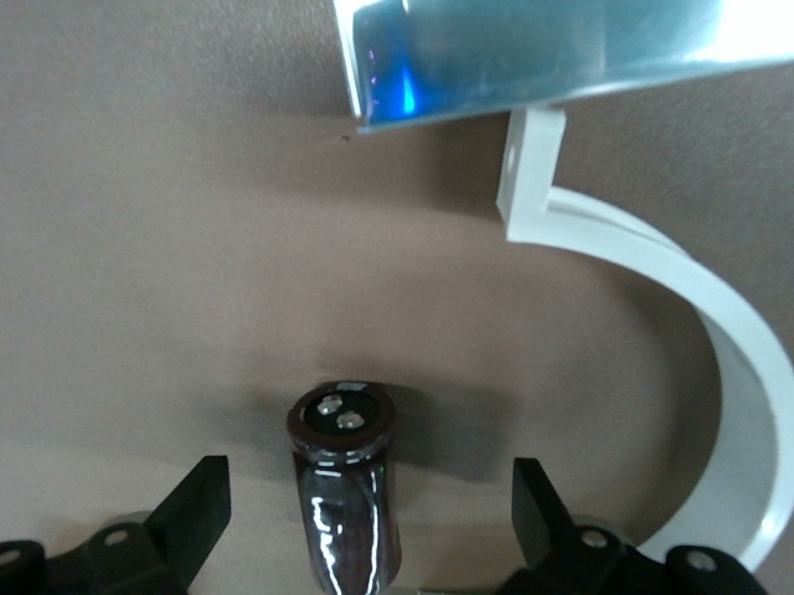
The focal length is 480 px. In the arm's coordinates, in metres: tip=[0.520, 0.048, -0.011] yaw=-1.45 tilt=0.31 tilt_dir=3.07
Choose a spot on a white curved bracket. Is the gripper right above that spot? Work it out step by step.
White curved bracket: pixel (733, 325)
Going straight down, the gripper lands at: (370, 484)
Offset right in the image ≈ 0.086 m
Offset up in the image ≈ 0.075 m
Image right, in the arm's axes = (cos(yaw), sin(yaw)) = (cos(-1.45), sin(-1.45)) = (0.121, -0.993)
Image up, in the arm's axes = (-sin(yaw), cos(yaw)) = (0.993, 0.121)
Move = offset right * image right + offset up * image up = 0.086 * (0.121, -0.993) + 0.075 * (0.993, 0.121) = (0.085, -0.076) m
Target = tip + move = (0.520, 0.048) + (0.085, -0.076) = (0.605, -0.028) m
Length of the move = sqrt(0.085^2 + (-0.076)^2) = 0.114 m
Lined up (within 0.02 m)? 0.114 >= 0.02, so no
